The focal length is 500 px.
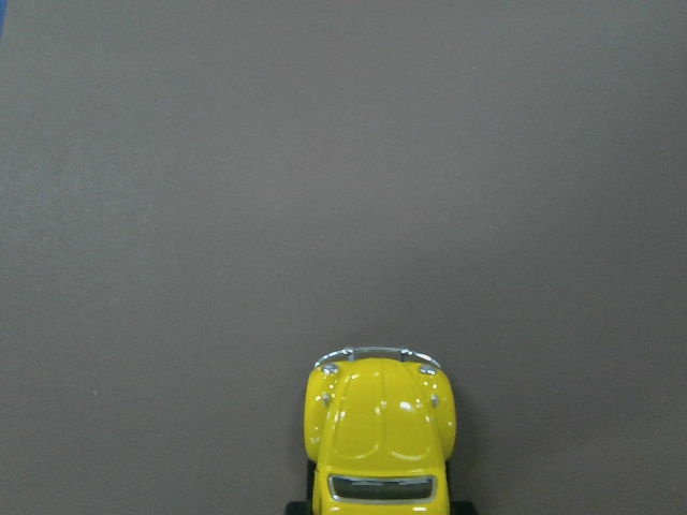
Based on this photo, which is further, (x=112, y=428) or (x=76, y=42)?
(x=76, y=42)

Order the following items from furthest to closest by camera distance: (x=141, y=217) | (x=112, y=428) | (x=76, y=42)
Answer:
(x=76, y=42), (x=141, y=217), (x=112, y=428)

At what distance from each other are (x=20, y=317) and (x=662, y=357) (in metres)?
0.24

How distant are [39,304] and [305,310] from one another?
0.10 meters

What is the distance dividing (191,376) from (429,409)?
8.9 cm

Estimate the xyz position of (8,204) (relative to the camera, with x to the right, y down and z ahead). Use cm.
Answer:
(-13.4, -2.2, 19.8)

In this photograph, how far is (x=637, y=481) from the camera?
17.2 cm

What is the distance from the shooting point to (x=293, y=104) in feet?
0.70

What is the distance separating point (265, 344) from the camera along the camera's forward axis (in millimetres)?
184

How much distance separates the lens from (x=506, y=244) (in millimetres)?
197

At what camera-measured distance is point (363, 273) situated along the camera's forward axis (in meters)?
0.19

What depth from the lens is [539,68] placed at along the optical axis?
0.22 m

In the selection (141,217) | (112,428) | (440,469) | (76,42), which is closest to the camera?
(440,469)

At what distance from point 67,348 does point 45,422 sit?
2.6 cm

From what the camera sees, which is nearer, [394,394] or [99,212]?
[394,394]

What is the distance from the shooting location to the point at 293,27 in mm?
224

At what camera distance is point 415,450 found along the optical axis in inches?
5.19

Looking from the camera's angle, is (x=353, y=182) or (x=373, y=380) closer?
(x=373, y=380)

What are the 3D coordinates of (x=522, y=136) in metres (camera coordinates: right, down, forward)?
(0.076, -0.052, 0.211)

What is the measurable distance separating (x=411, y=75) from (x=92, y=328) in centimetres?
16.6

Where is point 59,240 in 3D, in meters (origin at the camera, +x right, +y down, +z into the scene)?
(-0.111, -0.007, 0.194)

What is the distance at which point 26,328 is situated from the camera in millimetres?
185

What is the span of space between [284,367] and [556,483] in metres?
0.10
